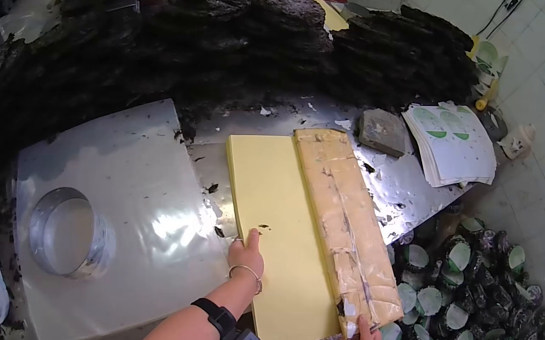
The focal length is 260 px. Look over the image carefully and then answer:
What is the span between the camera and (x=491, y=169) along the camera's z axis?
88.4 centimetres

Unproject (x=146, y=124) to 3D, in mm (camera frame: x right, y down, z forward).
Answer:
(-313, -112, 588)

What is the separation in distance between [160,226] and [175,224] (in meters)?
0.034

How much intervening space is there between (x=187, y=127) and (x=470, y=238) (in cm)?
170.0

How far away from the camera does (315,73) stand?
69.9 cm

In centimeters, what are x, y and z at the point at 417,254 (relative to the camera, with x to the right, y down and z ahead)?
(80.1, 47.0, 123.1)

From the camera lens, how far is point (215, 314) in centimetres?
32.2

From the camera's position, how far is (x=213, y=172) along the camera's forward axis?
58.8 cm

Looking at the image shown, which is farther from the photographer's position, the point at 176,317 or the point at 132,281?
the point at 132,281

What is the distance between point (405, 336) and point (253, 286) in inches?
46.79

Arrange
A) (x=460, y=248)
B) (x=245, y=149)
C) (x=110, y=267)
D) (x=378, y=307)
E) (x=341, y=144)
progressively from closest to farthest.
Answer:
1. (x=110, y=267)
2. (x=378, y=307)
3. (x=245, y=149)
4. (x=341, y=144)
5. (x=460, y=248)

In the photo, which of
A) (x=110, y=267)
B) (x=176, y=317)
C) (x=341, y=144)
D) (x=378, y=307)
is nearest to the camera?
(x=176, y=317)

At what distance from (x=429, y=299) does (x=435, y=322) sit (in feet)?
0.614

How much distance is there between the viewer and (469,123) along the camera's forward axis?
0.942 metres

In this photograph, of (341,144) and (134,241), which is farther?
(341,144)

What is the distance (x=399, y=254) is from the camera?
1.255 meters

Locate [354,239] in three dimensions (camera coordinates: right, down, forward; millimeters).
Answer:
(178, 153, 541)

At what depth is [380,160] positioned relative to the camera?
0.723 metres

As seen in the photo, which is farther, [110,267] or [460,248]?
[460,248]

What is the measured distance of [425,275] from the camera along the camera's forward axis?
1182 millimetres

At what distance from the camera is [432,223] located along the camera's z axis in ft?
4.382

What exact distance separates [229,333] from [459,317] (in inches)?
57.43

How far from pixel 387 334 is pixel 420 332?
0.647 feet
